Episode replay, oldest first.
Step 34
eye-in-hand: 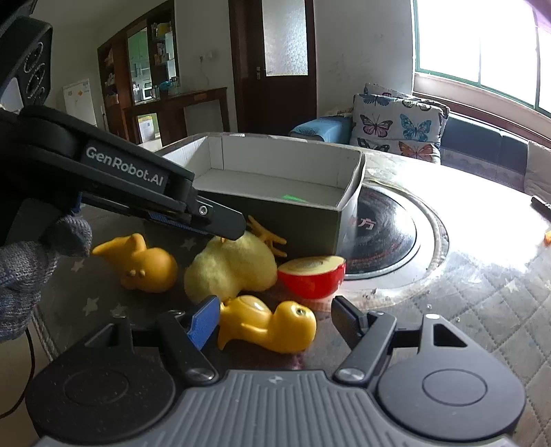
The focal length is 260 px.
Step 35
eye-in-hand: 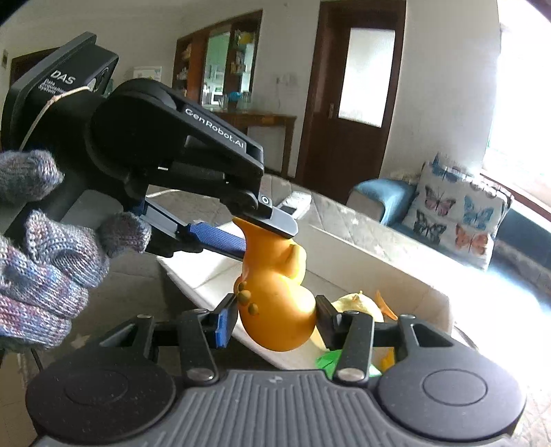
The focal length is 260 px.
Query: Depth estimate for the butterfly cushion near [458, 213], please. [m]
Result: 1.250
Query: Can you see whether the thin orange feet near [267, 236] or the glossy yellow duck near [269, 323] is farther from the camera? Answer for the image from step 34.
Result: thin orange feet
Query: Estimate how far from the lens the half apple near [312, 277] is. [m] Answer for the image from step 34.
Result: 0.196
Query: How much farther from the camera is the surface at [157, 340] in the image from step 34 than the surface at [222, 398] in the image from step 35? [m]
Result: 0.032
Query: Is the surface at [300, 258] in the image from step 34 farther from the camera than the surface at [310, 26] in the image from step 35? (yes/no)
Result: No
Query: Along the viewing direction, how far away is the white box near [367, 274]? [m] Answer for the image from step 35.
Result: 0.308
